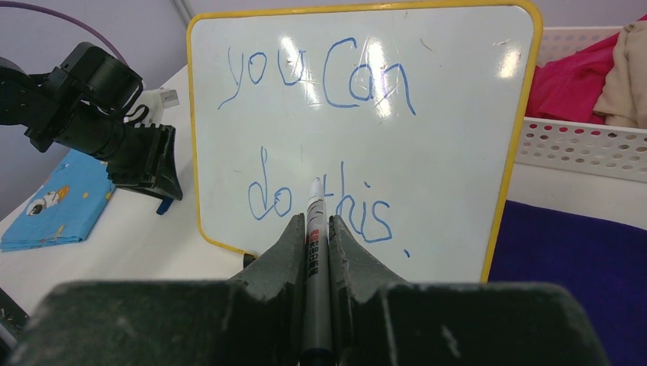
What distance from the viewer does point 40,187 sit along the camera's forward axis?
2.108ft

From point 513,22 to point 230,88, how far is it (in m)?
0.270

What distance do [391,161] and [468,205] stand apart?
0.075m

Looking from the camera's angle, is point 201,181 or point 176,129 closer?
point 201,181

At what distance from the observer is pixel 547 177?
0.410 metres

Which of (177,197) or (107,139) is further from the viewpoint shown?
(177,197)

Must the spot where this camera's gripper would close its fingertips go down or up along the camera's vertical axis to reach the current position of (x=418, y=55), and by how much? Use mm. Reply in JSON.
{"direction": "up", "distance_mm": 122}

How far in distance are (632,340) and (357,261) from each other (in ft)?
1.115

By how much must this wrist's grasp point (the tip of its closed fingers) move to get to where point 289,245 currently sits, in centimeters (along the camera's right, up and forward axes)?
(-0.9, -0.3, -4.5)

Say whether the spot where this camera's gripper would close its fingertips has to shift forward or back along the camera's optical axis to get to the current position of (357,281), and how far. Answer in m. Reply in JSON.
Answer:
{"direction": "back", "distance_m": 0.073}

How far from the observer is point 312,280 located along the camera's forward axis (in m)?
0.103

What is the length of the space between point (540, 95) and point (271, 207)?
14.69 inches

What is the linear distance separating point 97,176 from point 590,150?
30.24 inches

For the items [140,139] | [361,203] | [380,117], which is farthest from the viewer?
[140,139]

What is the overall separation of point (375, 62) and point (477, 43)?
0.080 metres

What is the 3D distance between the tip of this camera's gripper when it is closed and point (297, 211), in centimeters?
21.1

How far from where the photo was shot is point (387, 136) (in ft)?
0.971

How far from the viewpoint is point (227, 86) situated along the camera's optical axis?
36.1 cm

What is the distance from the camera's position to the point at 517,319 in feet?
0.104

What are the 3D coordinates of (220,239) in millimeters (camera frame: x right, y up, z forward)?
(-131, -71, 423)

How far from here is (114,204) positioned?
571 mm

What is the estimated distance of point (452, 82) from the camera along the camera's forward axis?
26.2 cm

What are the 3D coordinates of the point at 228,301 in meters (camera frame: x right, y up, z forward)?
(-0.010, -0.013, 0.036)

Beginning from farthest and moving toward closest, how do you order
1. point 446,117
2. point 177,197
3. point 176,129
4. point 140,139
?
point 176,129, point 177,197, point 140,139, point 446,117

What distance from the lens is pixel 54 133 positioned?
361mm

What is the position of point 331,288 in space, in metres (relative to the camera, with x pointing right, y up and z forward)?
(0.003, -0.031, 0.097)
